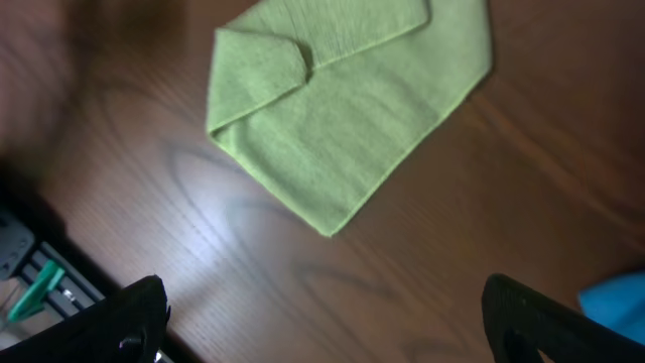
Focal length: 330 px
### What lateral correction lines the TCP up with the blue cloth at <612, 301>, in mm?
My estimate is 260 millimetres right.

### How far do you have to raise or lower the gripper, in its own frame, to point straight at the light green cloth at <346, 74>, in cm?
You'd move 3.1 centimetres up.

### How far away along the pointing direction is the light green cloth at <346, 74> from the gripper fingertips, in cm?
27.8 centimetres in the pointing direction.

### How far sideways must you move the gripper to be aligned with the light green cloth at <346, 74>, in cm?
2.5 centimetres right, more or less.

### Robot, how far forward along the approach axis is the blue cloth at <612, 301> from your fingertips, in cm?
14.8 centimetres forward.

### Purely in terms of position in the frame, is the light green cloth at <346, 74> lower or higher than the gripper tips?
In the frame, the light green cloth at <346, 74> appears higher than the gripper tips.

